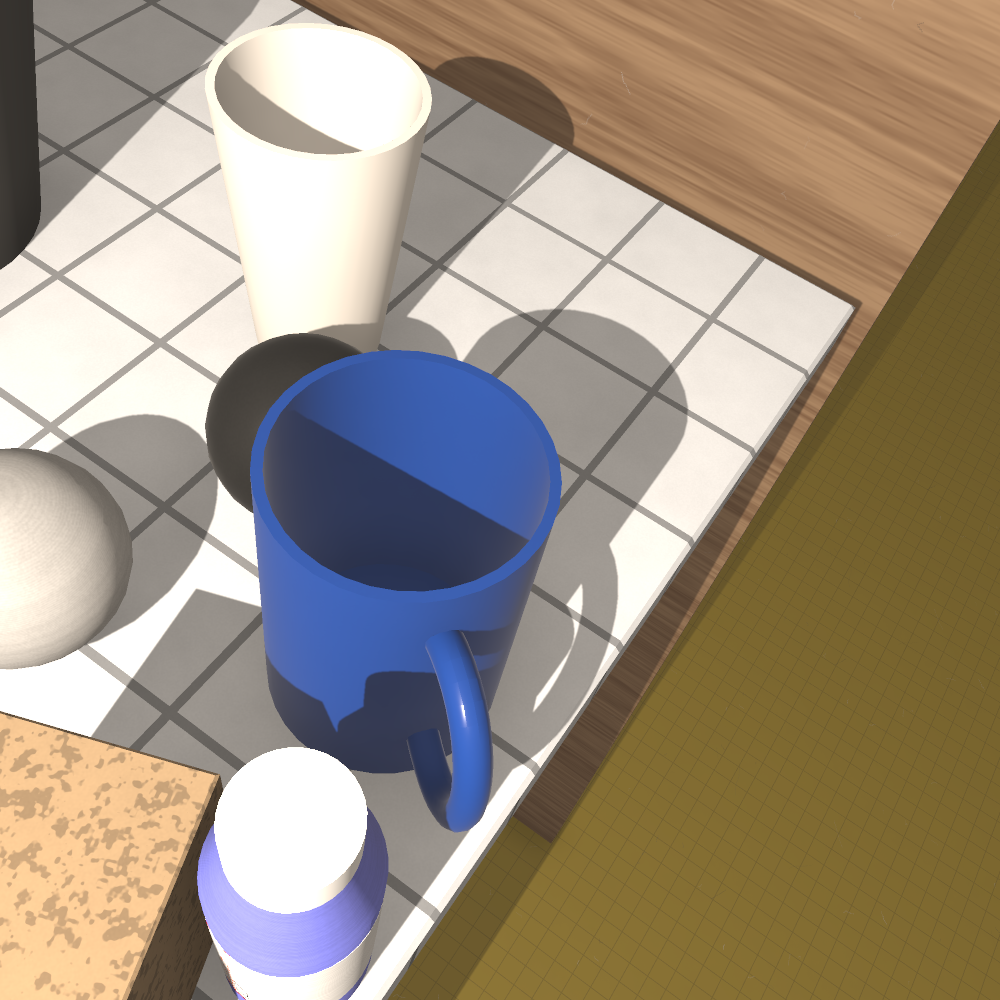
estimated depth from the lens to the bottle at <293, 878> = 20.4 cm.
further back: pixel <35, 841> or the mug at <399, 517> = The mug at <399, 517>.
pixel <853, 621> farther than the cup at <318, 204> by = 116.7 cm.
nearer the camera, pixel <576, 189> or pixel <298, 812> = Pixel <298, 812>.
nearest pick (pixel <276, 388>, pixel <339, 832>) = Pixel <339, 832>.
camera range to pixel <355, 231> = 35.2 cm.
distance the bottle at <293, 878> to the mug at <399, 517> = 15.8 cm.
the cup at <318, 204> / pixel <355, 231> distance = 1.9 cm.
